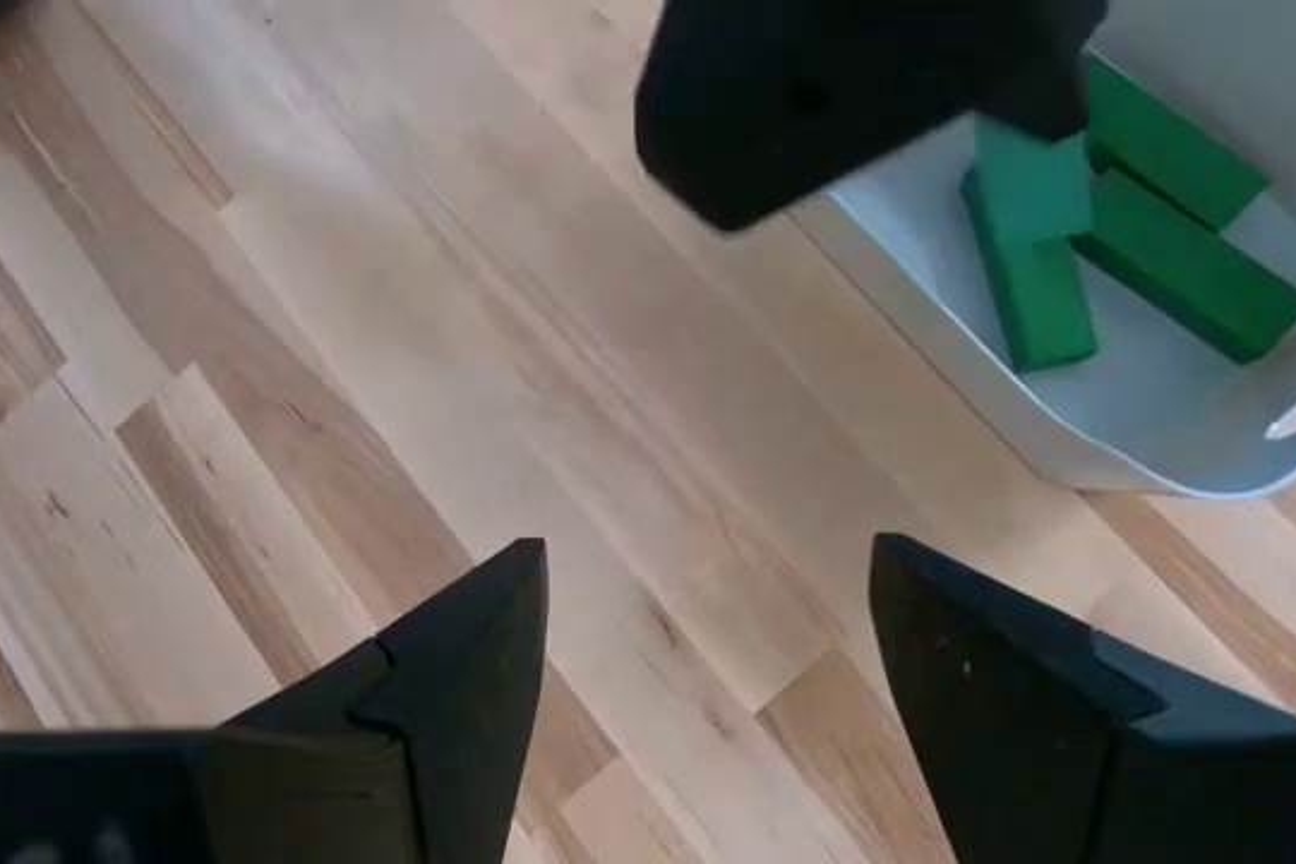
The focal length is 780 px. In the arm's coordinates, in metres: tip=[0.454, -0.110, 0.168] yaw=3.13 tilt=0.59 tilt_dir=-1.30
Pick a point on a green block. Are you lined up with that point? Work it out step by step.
Green block: at (1196, 277)
Going straight down, the gripper lands at: (764, 584)
Error right in the picture ≈ 0.144 m
Error up in the picture ≈ 0.099 m
Picture right, in the arm's axes = (cos(yaw), sin(yaw)) = (cos(3.13), sin(3.13)) = (-1.000, 0.012)
Picture up, in the arm's axes = (-sin(yaw), cos(yaw)) = (-0.012, -1.000)
Move = error right * picture right + error up * picture up = 0.144 * (-1.000, 0.012) + 0.099 * (-0.012, -1.000) = (-0.145, -0.097) m
Goal = tip + move = (0.454, -0.110) + (-0.145, -0.097) = (0.309, -0.207) m
Distance to move = sqrt((-0.145)^2 + (-0.097)^2) = 0.174 m
Lined up (within 0.02 m)? 0.174 >= 0.02, so no
